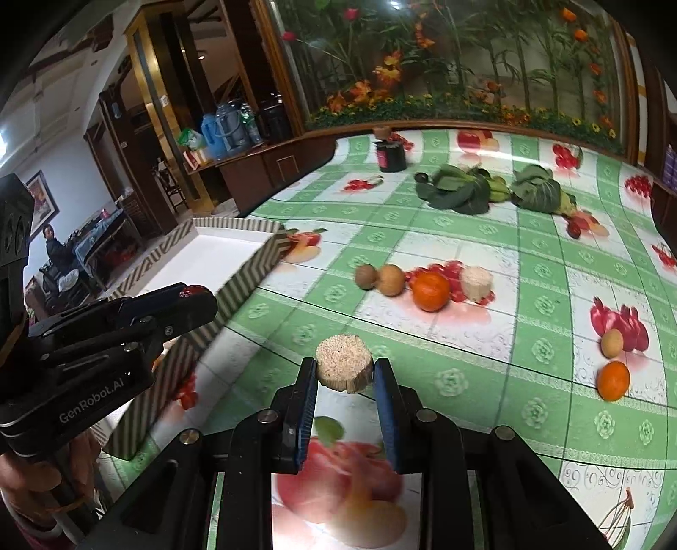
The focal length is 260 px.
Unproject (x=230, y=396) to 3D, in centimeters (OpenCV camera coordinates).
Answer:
(-9.2, 7.9, 19.4)

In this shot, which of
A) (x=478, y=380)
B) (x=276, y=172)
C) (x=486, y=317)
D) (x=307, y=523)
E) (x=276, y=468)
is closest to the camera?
(x=276, y=468)

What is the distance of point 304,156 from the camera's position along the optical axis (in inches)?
53.26

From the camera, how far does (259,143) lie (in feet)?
4.500

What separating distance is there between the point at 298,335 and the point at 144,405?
0.165 metres

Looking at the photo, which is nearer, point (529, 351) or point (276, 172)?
point (529, 351)

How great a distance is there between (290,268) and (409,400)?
241 millimetres

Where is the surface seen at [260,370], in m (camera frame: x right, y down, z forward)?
(-0.067, 0.059, 0.207)

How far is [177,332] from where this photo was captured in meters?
0.124

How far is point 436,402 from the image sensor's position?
0.158 meters

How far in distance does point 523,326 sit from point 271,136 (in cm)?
157.5

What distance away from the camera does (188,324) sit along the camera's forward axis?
13.1 cm

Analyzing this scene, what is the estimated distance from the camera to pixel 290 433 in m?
0.074

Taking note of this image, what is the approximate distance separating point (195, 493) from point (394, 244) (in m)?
0.286

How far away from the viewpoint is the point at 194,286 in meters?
0.150

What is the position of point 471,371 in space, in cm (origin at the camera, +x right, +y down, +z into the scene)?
(9.4, 5.0, 16.6)

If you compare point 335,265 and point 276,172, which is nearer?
point 335,265

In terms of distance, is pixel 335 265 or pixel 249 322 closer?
pixel 249 322

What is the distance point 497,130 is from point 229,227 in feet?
3.740

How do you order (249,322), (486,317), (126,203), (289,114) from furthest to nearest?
(126,203), (289,114), (249,322), (486,317)

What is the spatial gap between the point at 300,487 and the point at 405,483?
0.066 m

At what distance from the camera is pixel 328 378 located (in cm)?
11.3

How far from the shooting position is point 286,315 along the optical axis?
24.9cm
